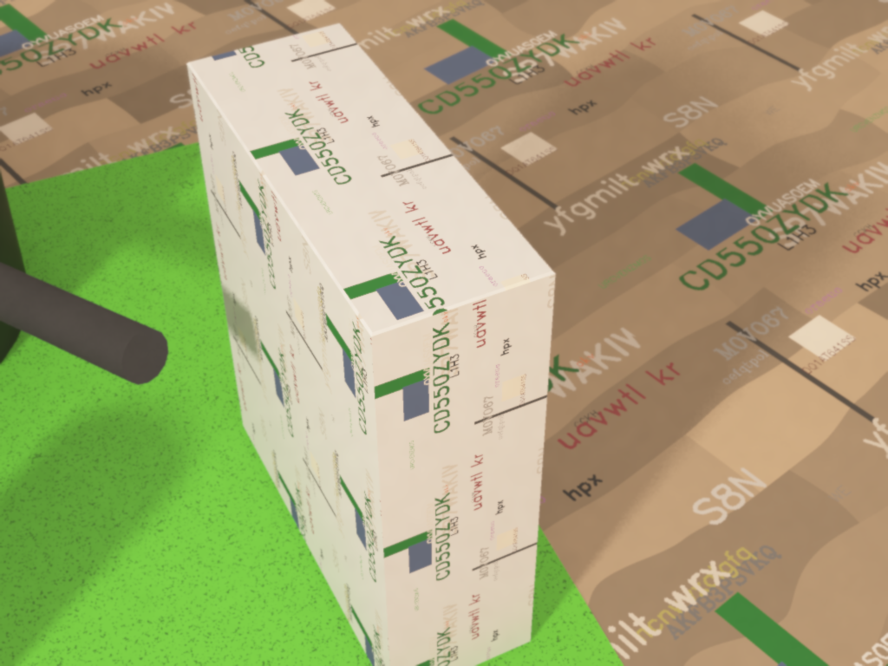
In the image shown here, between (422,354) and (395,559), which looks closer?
(422,354)

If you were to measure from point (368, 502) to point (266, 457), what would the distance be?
162mm

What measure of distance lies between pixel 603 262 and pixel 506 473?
286 millimetres

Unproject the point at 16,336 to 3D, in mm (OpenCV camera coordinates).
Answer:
(-222, 2, 705)

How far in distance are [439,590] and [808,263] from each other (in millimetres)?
338

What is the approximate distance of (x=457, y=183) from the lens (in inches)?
18.28

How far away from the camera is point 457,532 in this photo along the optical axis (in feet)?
1.629

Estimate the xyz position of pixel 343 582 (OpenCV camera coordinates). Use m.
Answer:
(-0.041, 0.103, 0.562)

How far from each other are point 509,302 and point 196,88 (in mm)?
168

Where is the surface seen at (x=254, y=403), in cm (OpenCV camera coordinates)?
(-8.6, 3.2, 61.7)

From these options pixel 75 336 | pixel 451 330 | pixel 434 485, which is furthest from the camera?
pixel 75 336

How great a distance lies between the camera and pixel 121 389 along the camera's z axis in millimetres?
681

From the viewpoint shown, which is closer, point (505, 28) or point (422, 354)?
point (422, 354)

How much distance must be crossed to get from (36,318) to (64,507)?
5.23 inches

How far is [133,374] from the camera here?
1.648 ft

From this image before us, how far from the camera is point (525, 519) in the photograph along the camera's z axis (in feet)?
1.678

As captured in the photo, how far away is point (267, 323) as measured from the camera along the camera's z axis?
1.765 ft

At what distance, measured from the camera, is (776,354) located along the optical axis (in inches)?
27.47

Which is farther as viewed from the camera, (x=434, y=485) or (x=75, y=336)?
(x=75, y=336)

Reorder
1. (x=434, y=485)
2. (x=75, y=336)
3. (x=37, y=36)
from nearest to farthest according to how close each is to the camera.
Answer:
(x=434, y=485)
(x=75, y=336)
(x=37, y=36)

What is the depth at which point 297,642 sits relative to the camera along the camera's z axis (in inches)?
22.55

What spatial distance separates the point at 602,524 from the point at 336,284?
0.789 ft

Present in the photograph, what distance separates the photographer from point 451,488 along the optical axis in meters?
0.478
